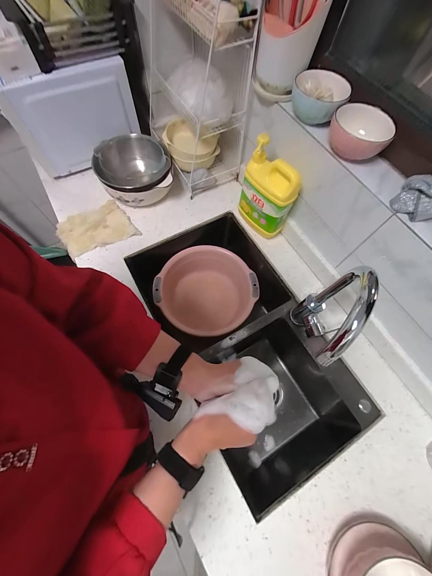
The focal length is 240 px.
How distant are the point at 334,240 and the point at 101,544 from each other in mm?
661

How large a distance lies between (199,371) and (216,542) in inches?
15.16

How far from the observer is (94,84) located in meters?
0.645

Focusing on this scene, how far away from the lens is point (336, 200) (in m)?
0.537

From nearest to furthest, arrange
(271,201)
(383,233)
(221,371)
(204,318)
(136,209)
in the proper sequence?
(221,371) < (383,233) < (271,201) < (136,209) < (204,318)

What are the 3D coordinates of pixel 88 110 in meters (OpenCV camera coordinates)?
(-0.369, -0.517, 0.694)

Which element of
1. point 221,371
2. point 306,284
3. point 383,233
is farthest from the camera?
point 306,284

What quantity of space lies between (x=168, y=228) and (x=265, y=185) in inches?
12.21

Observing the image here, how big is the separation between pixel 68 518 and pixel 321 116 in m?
0.718

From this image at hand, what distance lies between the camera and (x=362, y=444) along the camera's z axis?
1.744 ft

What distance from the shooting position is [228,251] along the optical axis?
0.810 m

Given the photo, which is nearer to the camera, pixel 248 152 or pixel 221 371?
pixel 221 371

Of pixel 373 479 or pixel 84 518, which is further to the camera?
pixel 373 479

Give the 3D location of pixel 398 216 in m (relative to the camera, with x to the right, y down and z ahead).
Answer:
(0.335, -0.132, 0.439)

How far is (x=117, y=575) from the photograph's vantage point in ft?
0.732

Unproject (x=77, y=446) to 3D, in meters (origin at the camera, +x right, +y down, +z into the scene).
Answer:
(-0.141, 0.162, 0.244)

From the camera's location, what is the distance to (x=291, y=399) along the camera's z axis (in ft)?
2.510

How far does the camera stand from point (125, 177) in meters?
0.673

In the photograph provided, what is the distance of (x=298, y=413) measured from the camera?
74.5cm

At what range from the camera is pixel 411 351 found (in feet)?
1.759

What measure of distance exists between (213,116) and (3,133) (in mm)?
940

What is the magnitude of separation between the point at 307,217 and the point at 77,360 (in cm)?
62.1

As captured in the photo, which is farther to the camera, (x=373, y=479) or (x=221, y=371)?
(x=373, y=479)
